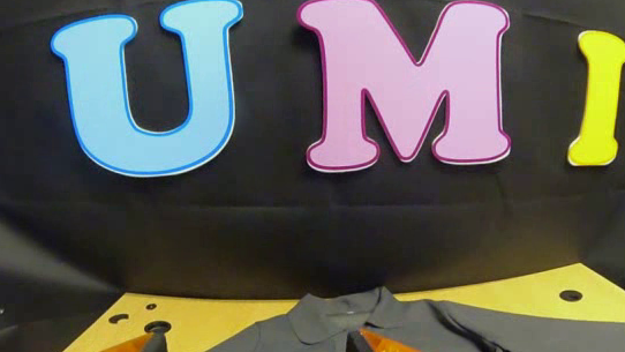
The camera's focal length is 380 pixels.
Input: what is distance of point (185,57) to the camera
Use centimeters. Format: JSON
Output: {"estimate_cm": 52.4}
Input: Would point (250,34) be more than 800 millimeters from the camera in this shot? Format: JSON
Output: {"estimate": false}
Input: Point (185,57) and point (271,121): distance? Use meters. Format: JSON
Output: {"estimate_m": 0.181}
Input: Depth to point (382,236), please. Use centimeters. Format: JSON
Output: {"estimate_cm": 65.1}
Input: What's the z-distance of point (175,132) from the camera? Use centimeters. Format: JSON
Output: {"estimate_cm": 55.7}
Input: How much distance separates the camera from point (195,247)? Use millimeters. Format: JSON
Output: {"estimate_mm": 645}
